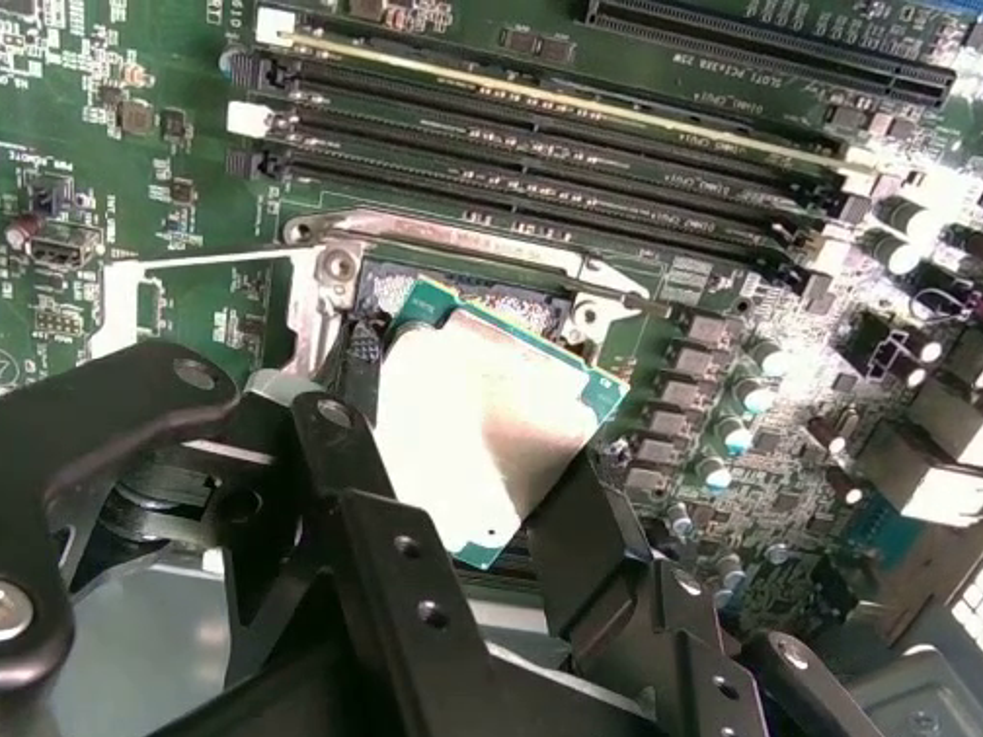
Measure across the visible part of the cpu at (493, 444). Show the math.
Actual size ≈ 4.1 cm
Opposite edges: (379, 381), (556, 479)
Apparent size = √((556 - 379)² + (479 - 381)²) = 202 px
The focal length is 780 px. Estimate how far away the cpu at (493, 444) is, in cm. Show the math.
Distance from the camera = focal length × actual size / apparent size = 780 × 4.1 / 202 = 15.8 cm
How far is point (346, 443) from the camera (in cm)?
11.4
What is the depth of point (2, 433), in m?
0.083
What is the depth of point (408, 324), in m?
0.147
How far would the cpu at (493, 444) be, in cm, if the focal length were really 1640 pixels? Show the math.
Distance from the camera = focal length × actual size / apparent size = 1640 × 4.1 / 202 = 33.3 cm
